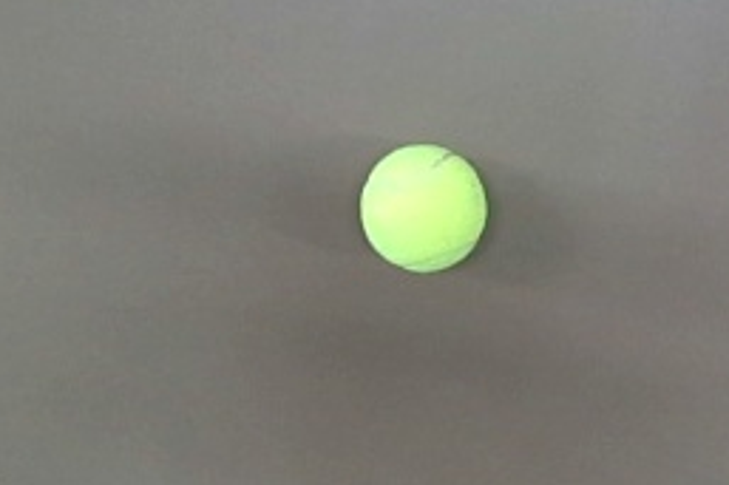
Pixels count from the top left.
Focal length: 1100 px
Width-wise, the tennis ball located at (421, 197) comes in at 6.4 cm.
